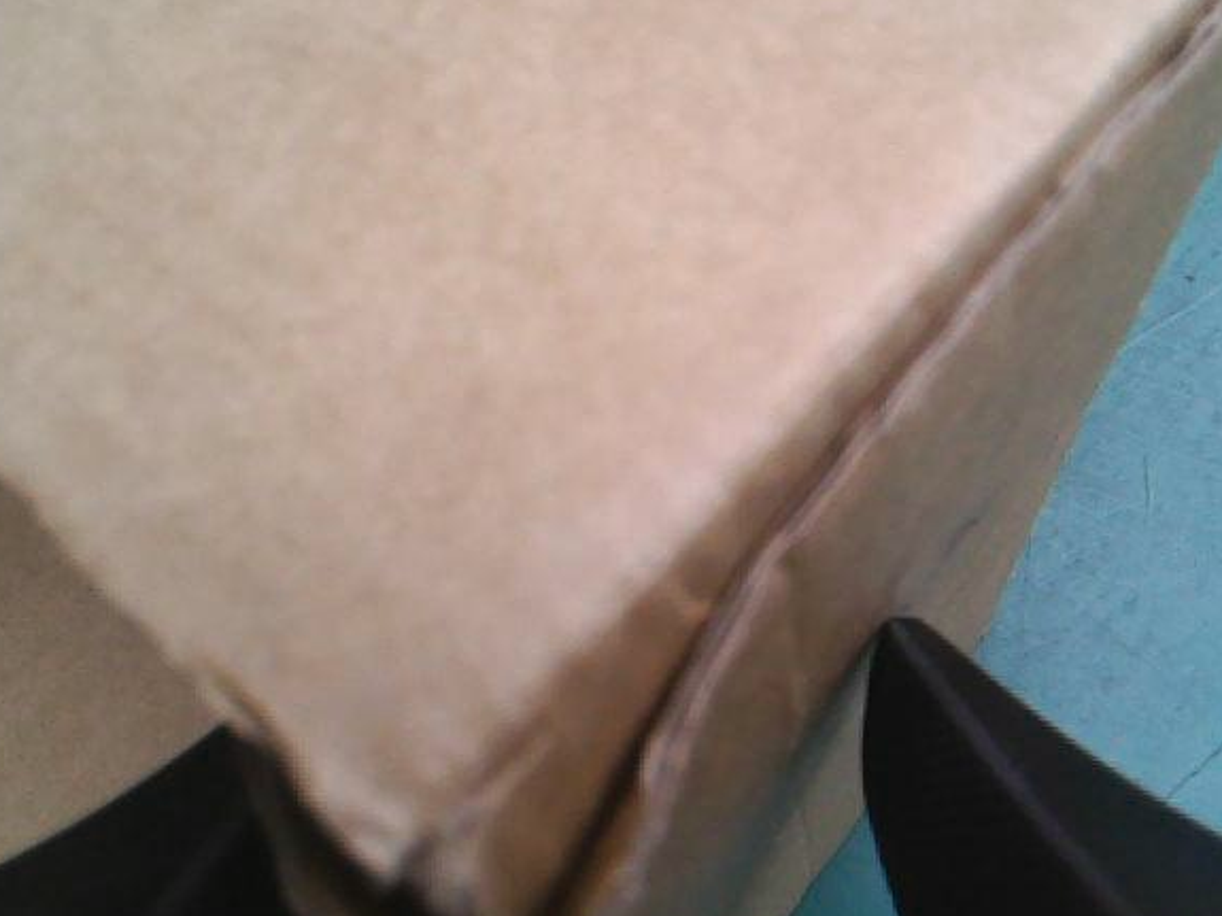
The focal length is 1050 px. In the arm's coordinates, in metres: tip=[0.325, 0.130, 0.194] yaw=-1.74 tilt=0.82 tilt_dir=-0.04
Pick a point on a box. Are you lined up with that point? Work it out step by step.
Box: pixel (534, 381)
Where the gripper would land, going straight down: (625, 692)
Gap right in the picture: about -0.001 m
Gap up in the picture: about 0.012 m
Picture right, in the arm's axes = (cos(yaw), sin(yaw)) = (cos(-1.74), sin(-1.74)) = (-0.168, -0.986)
Picture up, in the arm's axes = (-sin(yaw), cos(yaw)) = (0.986, -0.168)
Move = gap right * picture right + gap up * picture up = -0.001 * (-0.168, -0.986) + 0.012 * (0.986, -0.168) = (0.012, -0.001) m
New position = tip + move = (0.325, 0.130) + (0.012, -0.001) = (0.337, 0.129) m
Length of the move = sqrt(0.012^2 + (-0.001)^2) = 0.012 m
Lined up (within 0.02 m)? 0.012 < 0.02, so yes
